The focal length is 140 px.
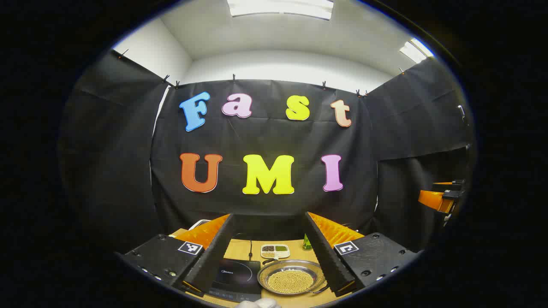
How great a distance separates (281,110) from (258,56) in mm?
884

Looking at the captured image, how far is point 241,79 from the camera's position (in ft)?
3.073

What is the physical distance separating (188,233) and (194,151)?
86.9 centimetres

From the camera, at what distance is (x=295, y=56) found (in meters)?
1.103

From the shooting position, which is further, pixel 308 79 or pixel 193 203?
pixel 308 79

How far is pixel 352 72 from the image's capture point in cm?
104.5

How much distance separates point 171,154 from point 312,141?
997mm

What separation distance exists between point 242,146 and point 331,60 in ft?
4.721

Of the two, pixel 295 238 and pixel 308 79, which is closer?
pixel 295 238

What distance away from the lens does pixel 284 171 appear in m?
0.869

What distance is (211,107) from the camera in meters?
0.876

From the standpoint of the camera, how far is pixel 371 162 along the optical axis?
0.855 meters

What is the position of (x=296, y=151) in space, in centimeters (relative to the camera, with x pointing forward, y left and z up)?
(90.1, -16.0, 3.4)

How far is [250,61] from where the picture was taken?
1.085m

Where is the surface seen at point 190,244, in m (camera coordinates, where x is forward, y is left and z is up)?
(0.061, 0.055, -0.068)

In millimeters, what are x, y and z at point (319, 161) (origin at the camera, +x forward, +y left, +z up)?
(892, -320, -48)

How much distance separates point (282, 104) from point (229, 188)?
754mm

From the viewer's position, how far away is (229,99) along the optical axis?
2.954ft

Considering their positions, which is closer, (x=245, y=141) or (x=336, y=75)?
(x=245, y=141)

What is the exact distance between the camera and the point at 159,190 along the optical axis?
702 millimetres

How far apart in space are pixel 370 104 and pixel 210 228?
1.355 meters
